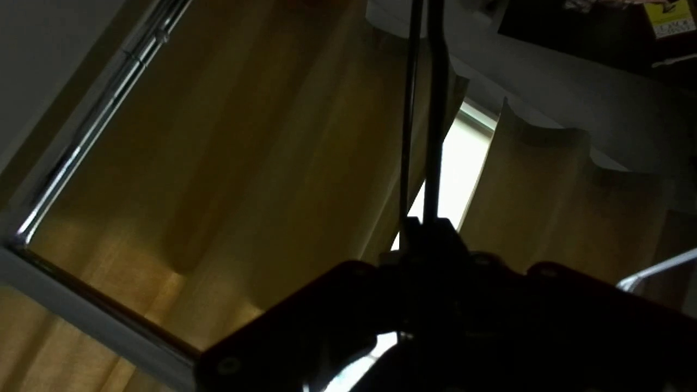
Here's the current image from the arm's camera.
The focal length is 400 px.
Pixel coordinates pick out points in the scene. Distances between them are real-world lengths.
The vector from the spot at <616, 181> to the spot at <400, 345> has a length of 161.7 cm.
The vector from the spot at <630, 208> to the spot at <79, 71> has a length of 163.9 cm.
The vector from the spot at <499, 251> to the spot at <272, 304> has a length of 70.9 cm.
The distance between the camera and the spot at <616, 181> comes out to 141.4 cm.
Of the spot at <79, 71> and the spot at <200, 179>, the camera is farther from the spot at <200, 179>.
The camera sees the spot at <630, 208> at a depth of 135.4 cm.
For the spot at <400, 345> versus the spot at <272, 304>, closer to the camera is the spot at <400, 345>.
